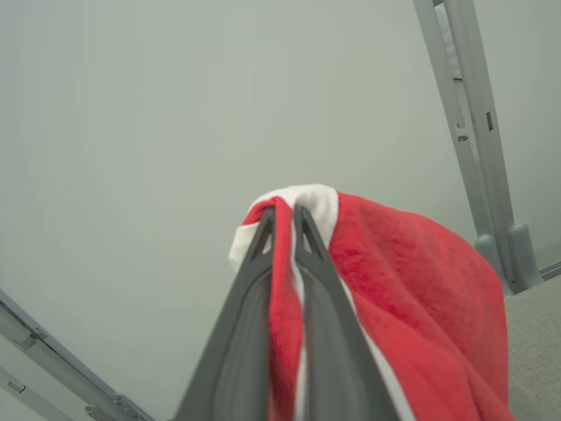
i need the depth for point (325, 53)
[metres] Roughly is fine.

about 0.45 m

Relative to the camera, is point (33, 368) farther off than point (228, 19)? True or false?

true

How much distance lies between point (537, 111) and point (454, 121), point to point (metres)? Roughly is fine.

about 0.14 m

